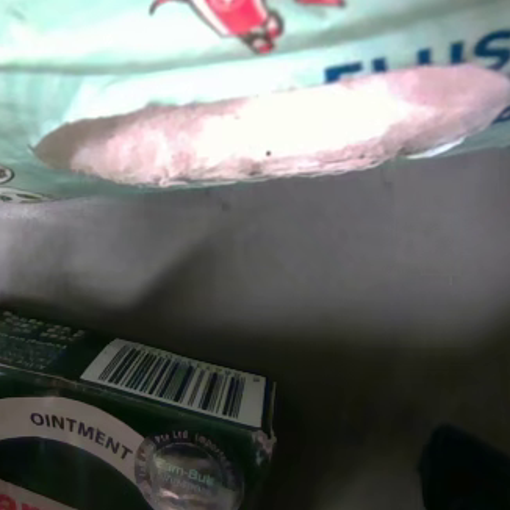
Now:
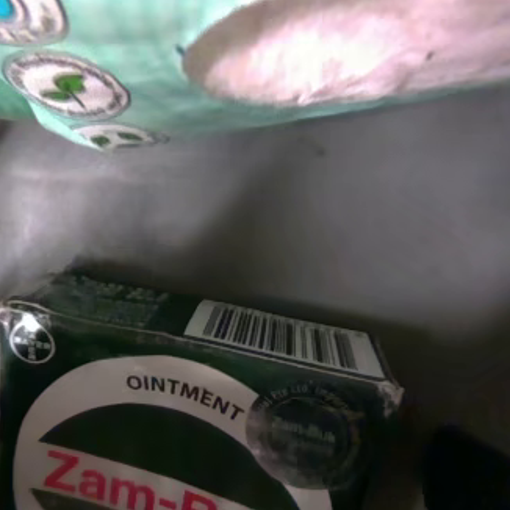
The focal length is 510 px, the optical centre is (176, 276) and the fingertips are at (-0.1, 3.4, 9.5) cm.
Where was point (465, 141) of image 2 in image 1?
[359, 204]
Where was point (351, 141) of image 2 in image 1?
[254, 199]
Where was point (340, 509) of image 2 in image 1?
out of view
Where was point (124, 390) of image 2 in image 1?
[28, 425]
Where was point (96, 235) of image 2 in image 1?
[20, 272]
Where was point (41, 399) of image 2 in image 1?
out of view
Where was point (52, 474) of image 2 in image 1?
out of view
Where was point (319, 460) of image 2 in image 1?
[199, 501]
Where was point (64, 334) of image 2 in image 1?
out of view
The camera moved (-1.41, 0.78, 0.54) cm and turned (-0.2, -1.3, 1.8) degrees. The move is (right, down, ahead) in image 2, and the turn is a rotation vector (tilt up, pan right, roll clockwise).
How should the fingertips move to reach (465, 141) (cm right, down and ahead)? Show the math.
In image 1: (359, 204)
Lens distortion: small
Without the rotation = (359, 204) rotated by (0.2, 1.3, -1.8) degrees = (370, 196)
Shift in x = 370 - 465 = -95 px
Pixels from centre = 370 - 176 = 194 px
Depth = (focal length * move right - pixels from centre * move ahead) / shift = (510 * (-1.41) - 194 * 0.54) / (-95) = (-719.1 - 104.76) / (-95) = -823.86 / (-95) = 8.7 cm
Right of the camera = (x - centre x) * depth / focal length = (465 - 176) * 8.7 / 510 = 4.9 cm
Down from the camera = (y - centre y) * depth / focal length = (141 - 276) * 8.7 / 510 = -2.3 cm
From the fingertips = (right, down, depth) - fingertips = (4.9, -2.3, 8.7) - (-0.1, 3.4, 9.5) = (5.0, -5.7, -0.8) cm
Is that point where the fingertips would close? no
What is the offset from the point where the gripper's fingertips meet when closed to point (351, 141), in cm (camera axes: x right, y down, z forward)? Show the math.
In image 1: (254, 199)
Lens distortion: small
Without the rotation = (254, 199) rotated by (0.2, 1.3, -1.8) degrees = (263, 194)
Shift in x = 263 - 351 = -88 px
Pixels from centre = 263 - 176 = 87 px
Depth = (focal length * move right - pixels from centre * move ahead) / shift = (510 * (-1.41) - 87 * 0.54) / (-88) = (-719.1 - 46.98) / (-88) = -766.08 / (-88) = 8.7 cm
Right of the camera = (x - centre x) * depth / focal length = (351 - 176) * 8.7 / 510 = 3.0 cm
Down from the camera = (y - centre y) * depth / focal length = (141 - 276) * 8.7 / 510 = -2.3 cm
From the fingertips = (right, down, depth) - fingertips = (3.0, -2.3, 8.7) - (-0.1, 3.4, 9.5) = (3.1, -5.7, -0.8) cm
Is that point where the fingertips would close? no
